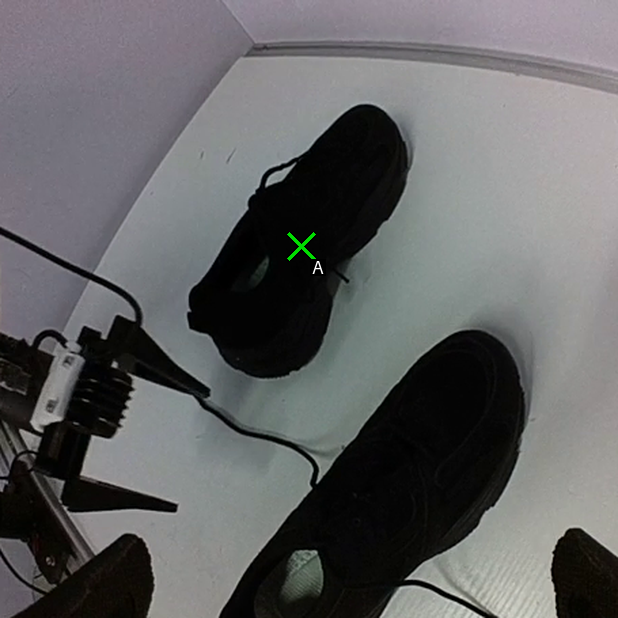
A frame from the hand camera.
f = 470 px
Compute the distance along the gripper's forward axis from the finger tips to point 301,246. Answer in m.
0.294 m

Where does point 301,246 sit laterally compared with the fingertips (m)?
0.042 m left

